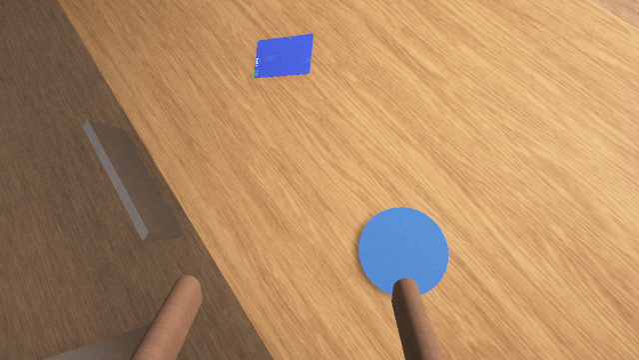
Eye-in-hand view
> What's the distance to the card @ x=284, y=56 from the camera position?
44.4 centimetres.
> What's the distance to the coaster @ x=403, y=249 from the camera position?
35.2 centimetres.
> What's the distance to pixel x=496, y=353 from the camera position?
31.2 centimetres.
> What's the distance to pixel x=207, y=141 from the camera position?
48.1 centimetres.
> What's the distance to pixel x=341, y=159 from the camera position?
39.6 centimetres.
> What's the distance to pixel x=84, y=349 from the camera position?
140.3 centimetres.
